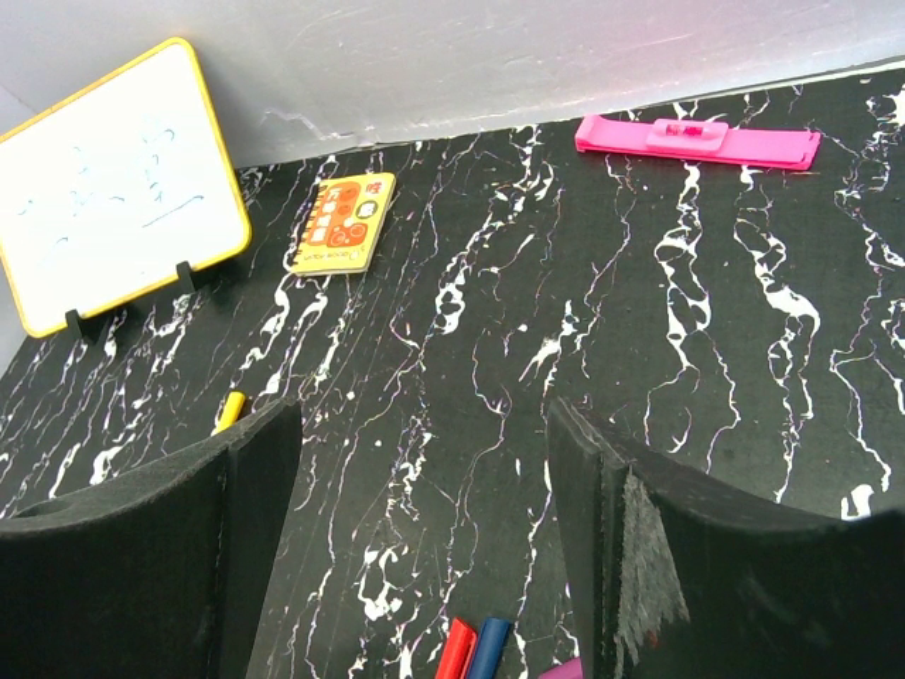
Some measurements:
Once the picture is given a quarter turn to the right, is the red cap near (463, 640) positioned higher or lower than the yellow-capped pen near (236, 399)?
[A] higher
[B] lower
[B]
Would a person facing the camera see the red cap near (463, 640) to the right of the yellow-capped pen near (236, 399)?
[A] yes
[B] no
[B]
